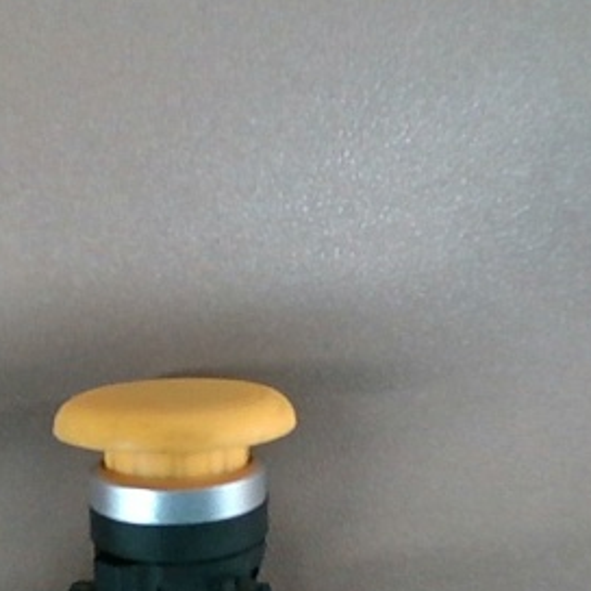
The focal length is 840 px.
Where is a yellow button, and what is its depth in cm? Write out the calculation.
Location: (181, 429)
Edge pixels: (55, 431), (290, 431)
Size in the image = 290 − 55 = 235 px
True size ≈ 3.9 cm
Distance = focal length × true size / size in the image = 840 × 3.9 / 235 = 13.9 cm
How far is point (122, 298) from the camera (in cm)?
15.6
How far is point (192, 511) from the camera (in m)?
0.130
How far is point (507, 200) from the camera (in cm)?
15.5
